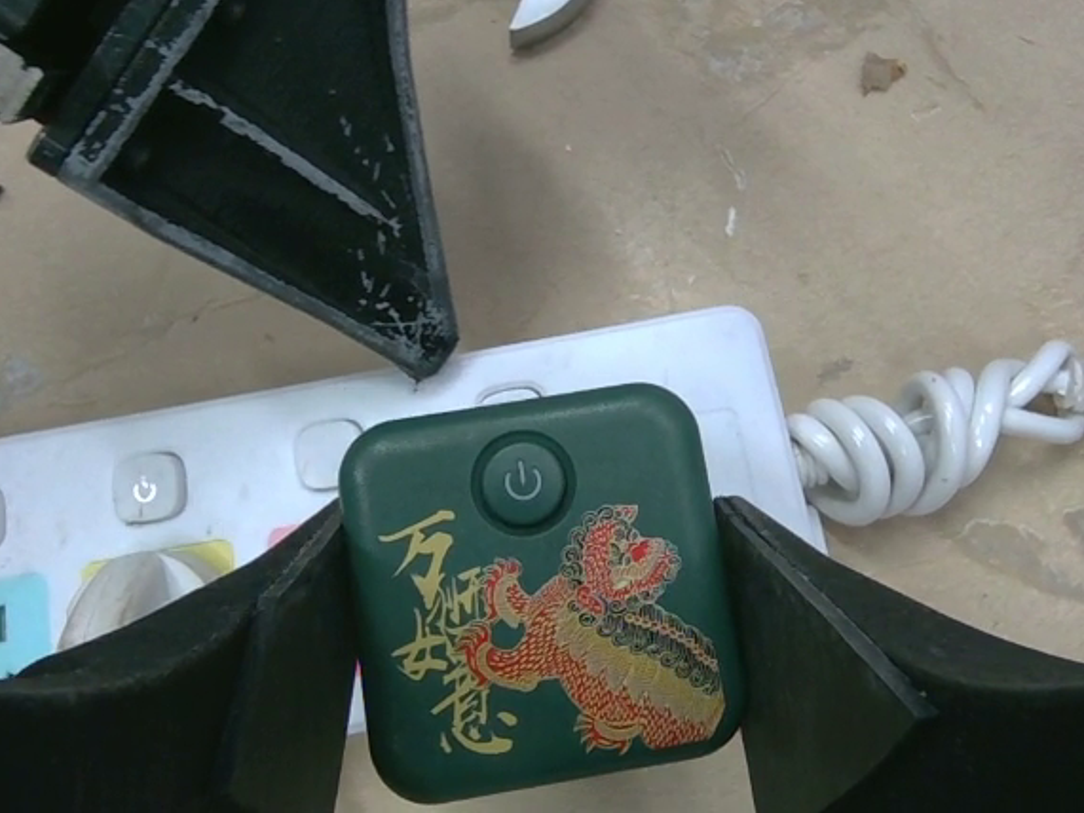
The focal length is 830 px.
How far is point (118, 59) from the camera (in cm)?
12.3
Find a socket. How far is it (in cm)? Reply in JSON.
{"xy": [21, 472], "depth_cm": 18.3}
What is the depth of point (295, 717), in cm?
10.0
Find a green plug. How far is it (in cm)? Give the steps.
Position in the image: (543, 614)
Endpoints: (358, 621), (722, 564)
Size in the image = sqrt((722 - 358)^2 + (621 - 564)^2) = 368 px
Physical size: about 5.3 cm
Distance = focal length * physical size / size in the image = 830 * 5.3 / 368 = 12.0 cm
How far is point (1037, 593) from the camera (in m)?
0.20
